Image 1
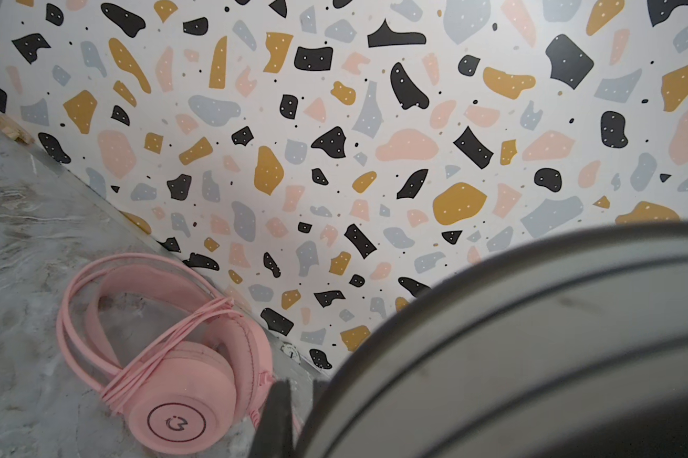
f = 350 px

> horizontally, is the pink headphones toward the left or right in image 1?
left
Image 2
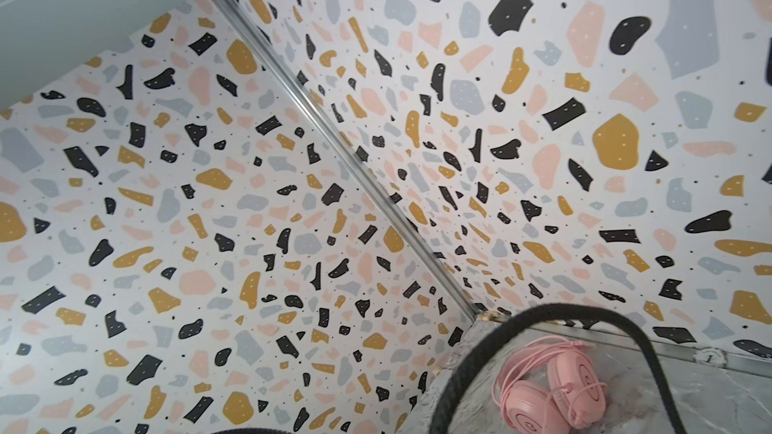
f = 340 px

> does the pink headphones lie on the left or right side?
right
